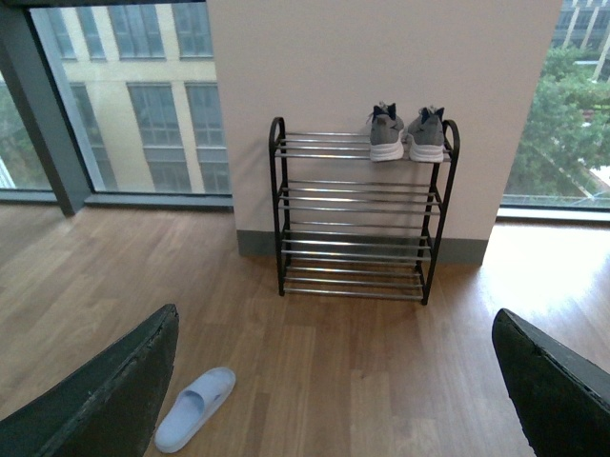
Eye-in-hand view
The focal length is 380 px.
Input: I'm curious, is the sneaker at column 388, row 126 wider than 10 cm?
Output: no
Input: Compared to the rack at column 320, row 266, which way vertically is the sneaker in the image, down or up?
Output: up
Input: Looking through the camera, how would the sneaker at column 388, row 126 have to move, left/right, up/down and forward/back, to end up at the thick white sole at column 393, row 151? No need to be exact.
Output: 2 cm to the right, 6 cm down, 4 cm forward
